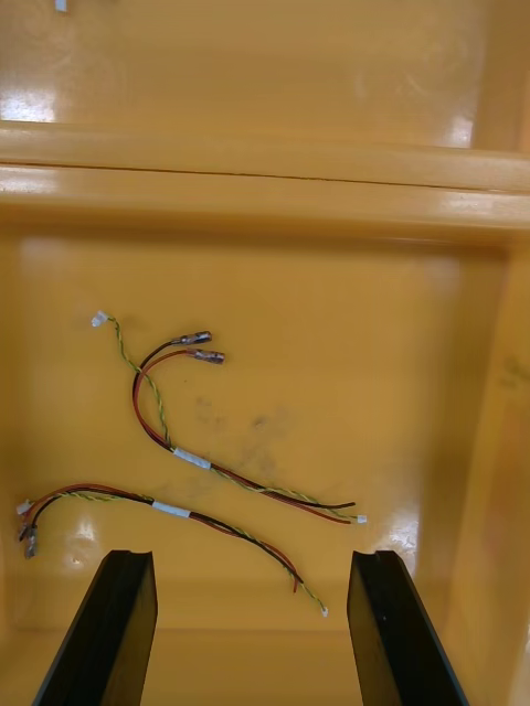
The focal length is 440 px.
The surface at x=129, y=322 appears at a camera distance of 0.247 metres.
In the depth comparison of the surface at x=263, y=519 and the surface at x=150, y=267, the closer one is the surface at x=150, y=267.
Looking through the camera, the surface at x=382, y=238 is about 0.239 metres away.
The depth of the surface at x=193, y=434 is 0.263 metres.
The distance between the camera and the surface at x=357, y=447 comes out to 0.270 metres.
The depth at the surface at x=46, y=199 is 0.172 metres.
